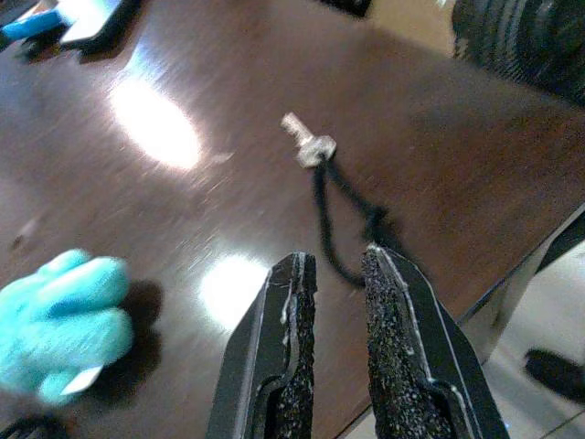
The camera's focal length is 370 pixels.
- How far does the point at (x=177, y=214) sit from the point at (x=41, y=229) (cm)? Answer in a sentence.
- The real-world distance between the point at (x=41, y=229) and the point at (x=177, y=214) is approximately 15.2cm.
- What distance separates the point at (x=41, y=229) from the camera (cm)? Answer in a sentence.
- From the viewpoint of this photo, the point at (x=41, y=229) is 32.1cm away.
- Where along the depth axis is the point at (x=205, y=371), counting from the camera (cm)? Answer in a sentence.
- From the lens, the point at (x=205, y=371) is about 19.5cm away.
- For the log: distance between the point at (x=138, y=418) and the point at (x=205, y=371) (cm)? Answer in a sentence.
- The distance of the point at (x=138, y=418) from the point at (x=205, y=371) is about 4.6cm.
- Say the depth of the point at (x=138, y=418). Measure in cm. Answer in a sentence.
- The point at (x=138, y=418) is at a depth of 19.8cm.
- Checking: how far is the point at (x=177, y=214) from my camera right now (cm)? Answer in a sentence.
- From the viewpoint of this photo, the point at (x=177, y=214) is 26.0cm away.
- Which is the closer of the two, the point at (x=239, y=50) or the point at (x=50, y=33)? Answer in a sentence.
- Between the point at (x=239, y=50) and the point at (x=50, y=33), the one that comes first in depth is the point at (x=239, y=50).
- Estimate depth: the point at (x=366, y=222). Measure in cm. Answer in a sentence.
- From the viewpoint of this photo, the point at (x=366, y=222) is 19.8cm away.
